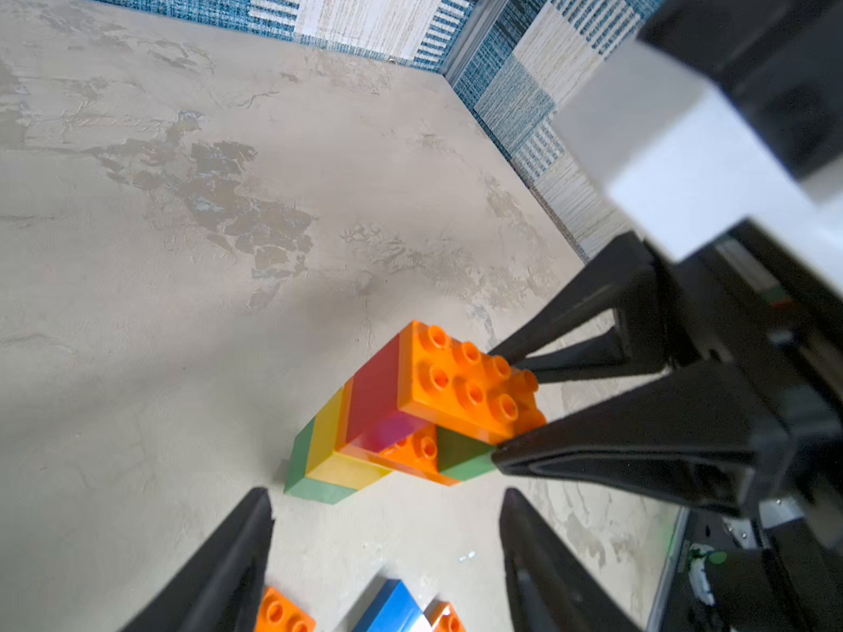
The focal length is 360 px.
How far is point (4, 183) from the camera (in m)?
0.23
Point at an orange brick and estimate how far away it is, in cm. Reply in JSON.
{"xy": [281, 613], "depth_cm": 18.3}
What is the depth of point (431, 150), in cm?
53.0
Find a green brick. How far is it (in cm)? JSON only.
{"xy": [464, 454], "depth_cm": 15.0}
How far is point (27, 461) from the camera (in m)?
0.17
